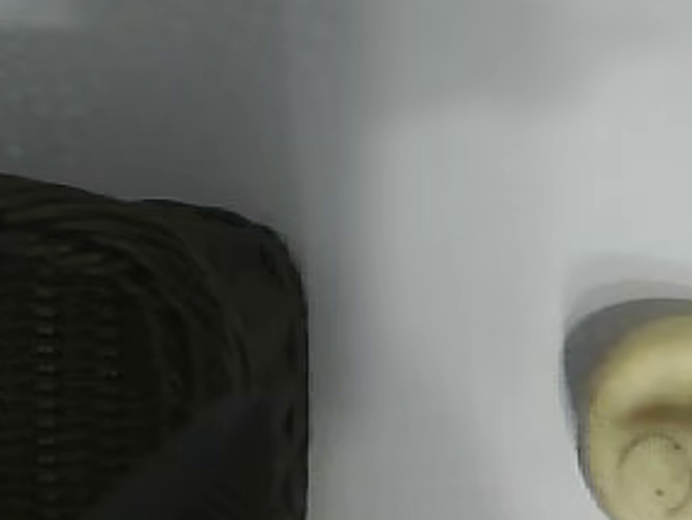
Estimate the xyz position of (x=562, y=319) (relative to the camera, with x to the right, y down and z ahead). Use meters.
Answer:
(0.056, 0.016, 0.319)

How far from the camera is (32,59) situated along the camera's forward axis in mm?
367

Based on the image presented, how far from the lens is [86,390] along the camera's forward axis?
36.8cm

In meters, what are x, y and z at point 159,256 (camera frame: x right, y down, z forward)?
(-0.037, -0.001, 0.254)

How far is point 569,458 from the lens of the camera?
0.322 meters

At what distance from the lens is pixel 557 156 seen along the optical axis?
31.5 cm

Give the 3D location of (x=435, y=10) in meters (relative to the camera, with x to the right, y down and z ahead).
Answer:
(0.023, -0.065, 0.323)

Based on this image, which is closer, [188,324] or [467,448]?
[188,324]

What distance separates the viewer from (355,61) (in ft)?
1.091

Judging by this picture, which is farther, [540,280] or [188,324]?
[540,280]

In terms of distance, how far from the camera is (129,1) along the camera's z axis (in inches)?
13.95

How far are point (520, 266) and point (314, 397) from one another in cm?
6.9

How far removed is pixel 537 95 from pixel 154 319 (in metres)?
0.121

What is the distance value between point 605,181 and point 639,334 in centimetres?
4.3

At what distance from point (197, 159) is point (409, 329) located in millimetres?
76

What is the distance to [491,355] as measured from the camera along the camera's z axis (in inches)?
12.89

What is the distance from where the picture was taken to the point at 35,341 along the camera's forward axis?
37.2 cm

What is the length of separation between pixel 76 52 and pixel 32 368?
0.091 metres

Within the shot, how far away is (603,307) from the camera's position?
315 millimetres

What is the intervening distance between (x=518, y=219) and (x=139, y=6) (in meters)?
0.123
